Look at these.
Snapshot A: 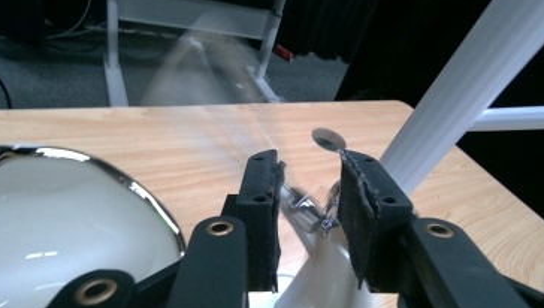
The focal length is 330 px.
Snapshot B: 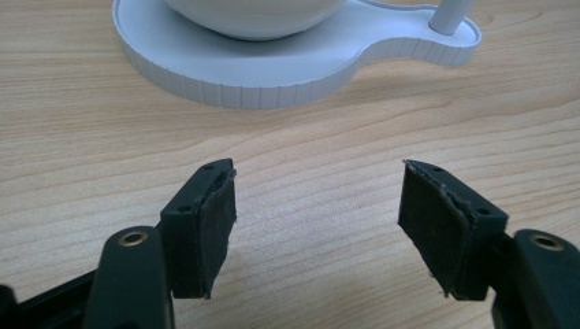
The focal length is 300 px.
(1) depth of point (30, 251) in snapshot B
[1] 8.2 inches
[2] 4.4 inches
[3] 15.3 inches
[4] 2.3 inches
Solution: 2
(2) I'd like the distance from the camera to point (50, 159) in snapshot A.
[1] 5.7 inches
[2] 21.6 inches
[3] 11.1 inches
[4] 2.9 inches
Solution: 1
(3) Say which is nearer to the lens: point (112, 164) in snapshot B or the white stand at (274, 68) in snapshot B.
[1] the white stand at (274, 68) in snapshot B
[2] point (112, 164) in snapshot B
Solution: 2
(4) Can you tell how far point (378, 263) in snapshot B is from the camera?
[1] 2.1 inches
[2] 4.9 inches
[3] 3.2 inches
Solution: 2
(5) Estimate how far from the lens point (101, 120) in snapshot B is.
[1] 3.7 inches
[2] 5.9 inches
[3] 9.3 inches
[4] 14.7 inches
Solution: 2
